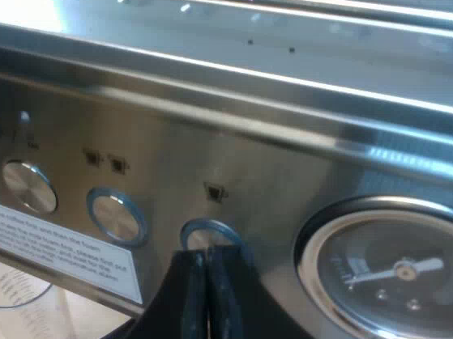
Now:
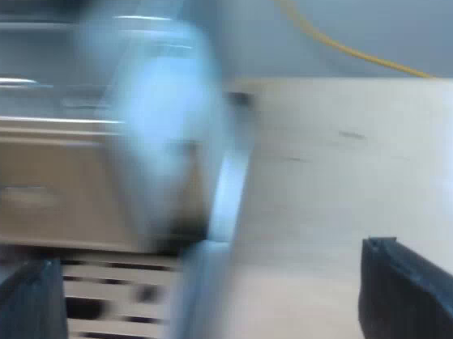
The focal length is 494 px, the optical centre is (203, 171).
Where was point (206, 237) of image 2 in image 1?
out of view
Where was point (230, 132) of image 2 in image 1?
out of view
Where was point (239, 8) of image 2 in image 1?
out of view
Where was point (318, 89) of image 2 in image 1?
out of view
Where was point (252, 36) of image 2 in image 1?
out of view
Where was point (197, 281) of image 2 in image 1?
out of view
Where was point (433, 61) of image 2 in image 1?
out of view
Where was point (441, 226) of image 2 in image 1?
out of view
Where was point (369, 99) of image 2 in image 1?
out of view
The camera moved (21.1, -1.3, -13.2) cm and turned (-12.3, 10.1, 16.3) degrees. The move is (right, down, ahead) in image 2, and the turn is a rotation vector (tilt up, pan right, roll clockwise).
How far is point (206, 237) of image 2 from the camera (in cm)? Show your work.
Match in image 1: out of view, so can't triangulate
Depth ~ 45.7 cm
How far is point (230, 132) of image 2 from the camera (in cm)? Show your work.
Match in image 1: out of view, so can't triangulate
Depth ~ 54.4 cm
